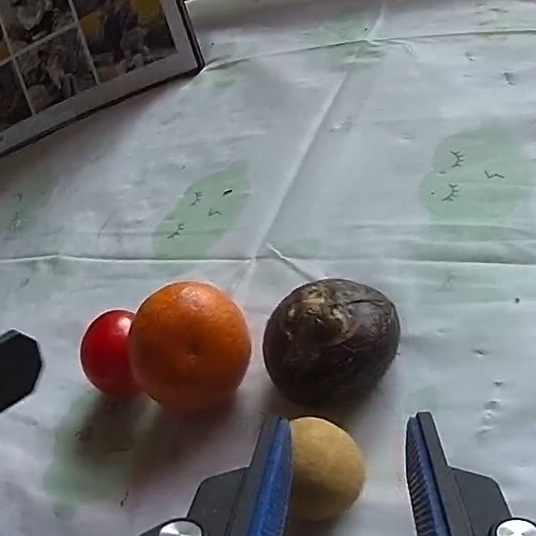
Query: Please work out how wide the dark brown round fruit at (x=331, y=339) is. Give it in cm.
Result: 4.0 cm.
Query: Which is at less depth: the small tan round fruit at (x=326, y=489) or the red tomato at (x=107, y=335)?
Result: The small tan round fruit.
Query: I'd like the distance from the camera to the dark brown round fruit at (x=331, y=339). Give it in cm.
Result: 15.3 cm.
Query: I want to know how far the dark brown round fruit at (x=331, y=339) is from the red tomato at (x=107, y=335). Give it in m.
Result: 0.079 m.
